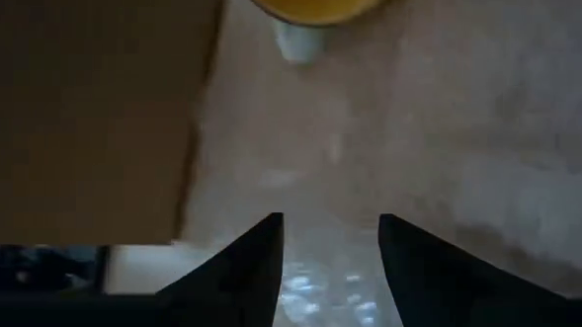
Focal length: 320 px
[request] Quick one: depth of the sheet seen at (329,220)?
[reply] Depth: 15 centimetres.
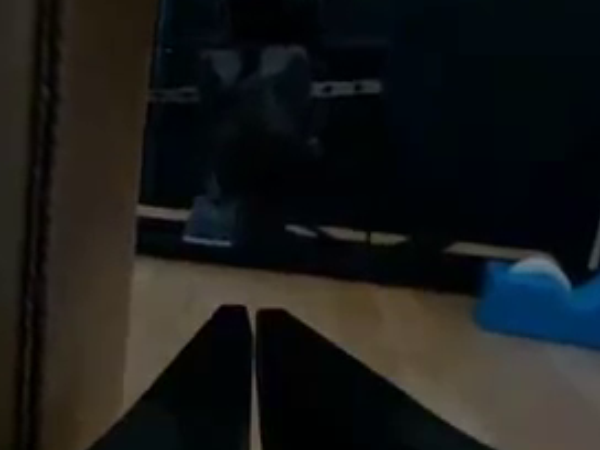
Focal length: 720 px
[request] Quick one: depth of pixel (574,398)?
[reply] Depth: 55 centimetres.
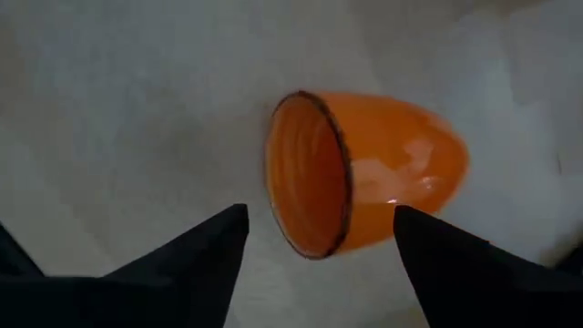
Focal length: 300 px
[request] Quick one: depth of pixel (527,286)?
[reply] Depth: 5 centimetres.
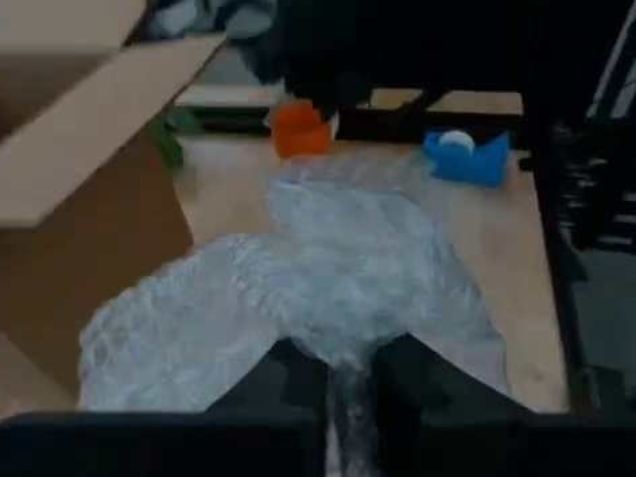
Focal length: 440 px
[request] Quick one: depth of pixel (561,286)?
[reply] Depth: 51 centimetres.
